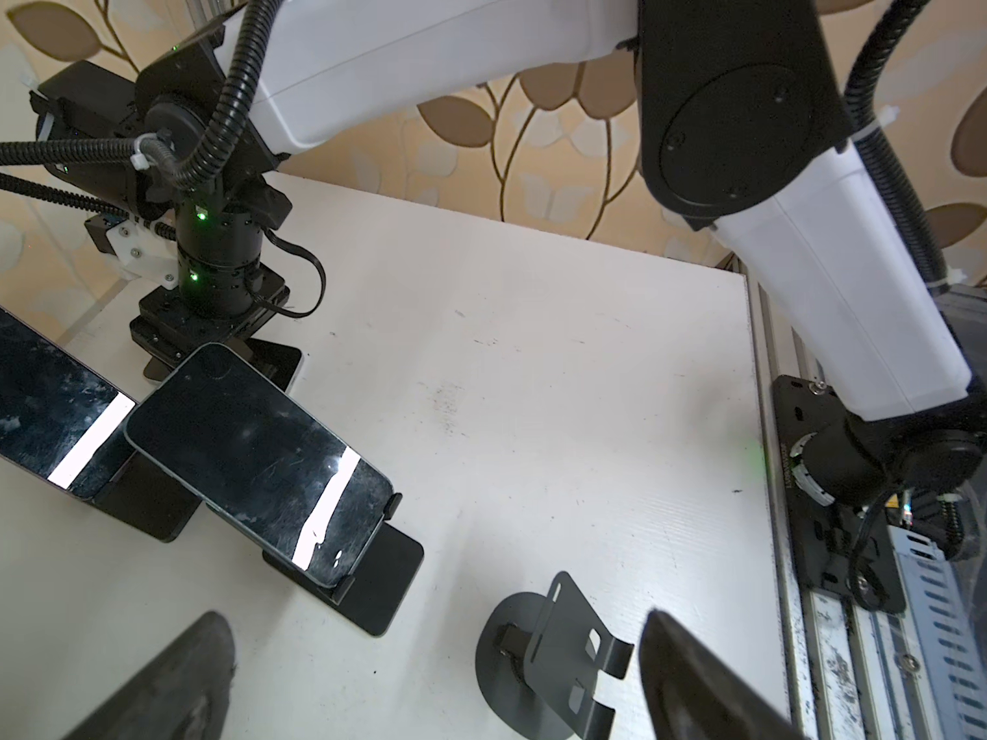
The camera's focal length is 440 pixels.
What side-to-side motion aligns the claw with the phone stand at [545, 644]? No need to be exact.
6 cm to the right.
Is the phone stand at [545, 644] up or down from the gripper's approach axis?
Down.
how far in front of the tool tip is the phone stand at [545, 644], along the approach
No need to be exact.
9 cm.
